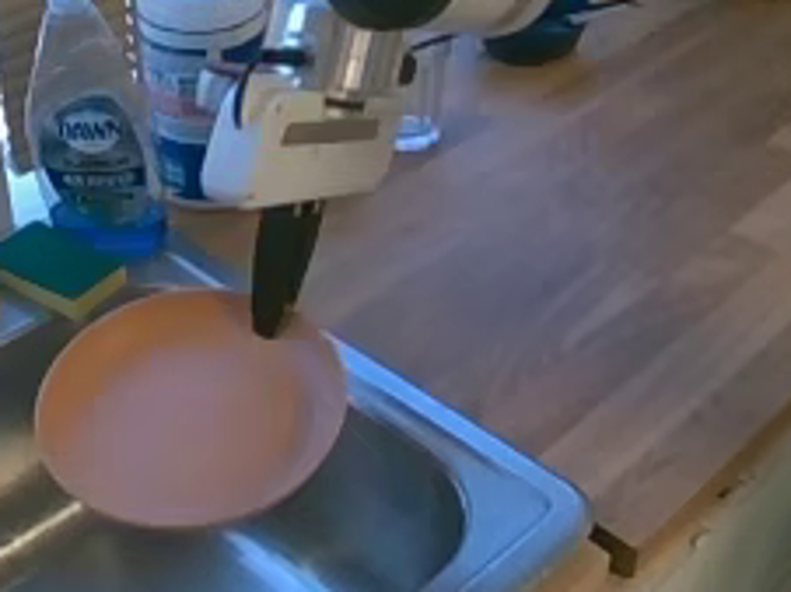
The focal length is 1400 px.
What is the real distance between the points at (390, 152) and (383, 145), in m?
0.01
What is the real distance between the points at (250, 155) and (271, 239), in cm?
10.6
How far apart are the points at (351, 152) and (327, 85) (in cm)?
8.4
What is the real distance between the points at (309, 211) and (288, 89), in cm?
11.5
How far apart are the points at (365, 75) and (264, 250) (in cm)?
14.0
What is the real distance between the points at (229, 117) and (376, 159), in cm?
17.3
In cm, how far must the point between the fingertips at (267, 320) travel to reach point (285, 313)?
1.4
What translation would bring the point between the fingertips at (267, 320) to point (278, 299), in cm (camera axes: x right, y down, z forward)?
0.8, -1.7, -1.7
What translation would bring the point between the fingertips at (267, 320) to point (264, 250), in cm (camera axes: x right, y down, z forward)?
-0.2, -5.0, -1.9
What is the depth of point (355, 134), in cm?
95.9
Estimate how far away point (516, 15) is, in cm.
85.2
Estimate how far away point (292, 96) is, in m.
0.87
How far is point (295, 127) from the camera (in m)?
0.89
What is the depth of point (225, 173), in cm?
85.1
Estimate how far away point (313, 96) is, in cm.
88.9
